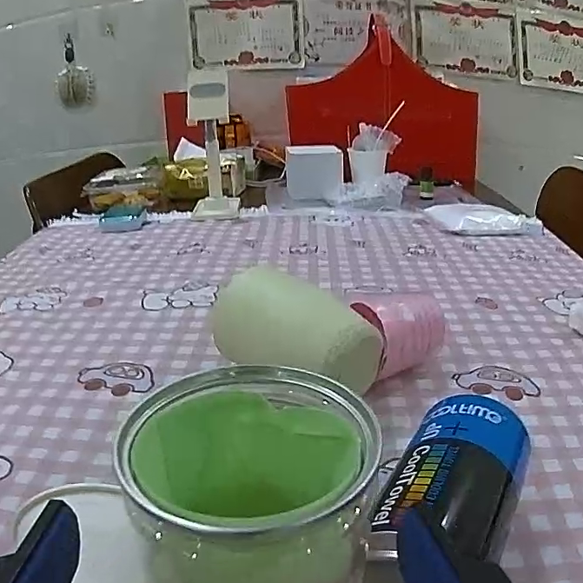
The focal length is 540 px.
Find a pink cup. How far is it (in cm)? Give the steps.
Location: (409, 324)
Endpoints: (389, 294), (417, 364)
Apparent size = √((417 - 389)² + (364 - 294)²) = 75 px
Real size ≈ 5.5 cm
Depth = focal length · real size / apparent size = 540 · 5.5 / 75 = 39.6 cm
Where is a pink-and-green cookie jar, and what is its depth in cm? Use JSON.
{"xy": [245, 469], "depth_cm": 15.2}
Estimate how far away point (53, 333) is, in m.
0.500
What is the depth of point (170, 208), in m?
0.900
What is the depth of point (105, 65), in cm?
119.3
